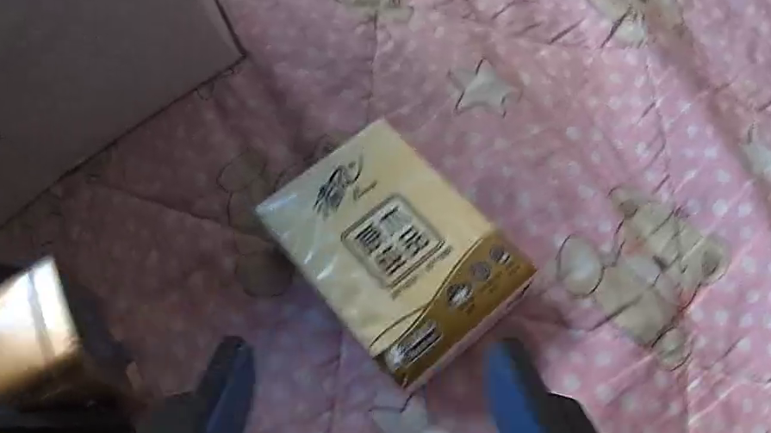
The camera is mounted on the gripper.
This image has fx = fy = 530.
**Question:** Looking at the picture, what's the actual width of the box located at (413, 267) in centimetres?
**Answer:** 5.1

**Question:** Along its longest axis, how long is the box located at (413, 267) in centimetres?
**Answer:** 7.4

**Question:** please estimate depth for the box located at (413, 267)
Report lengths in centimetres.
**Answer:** 15.2

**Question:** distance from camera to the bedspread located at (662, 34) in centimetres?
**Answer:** 19.8

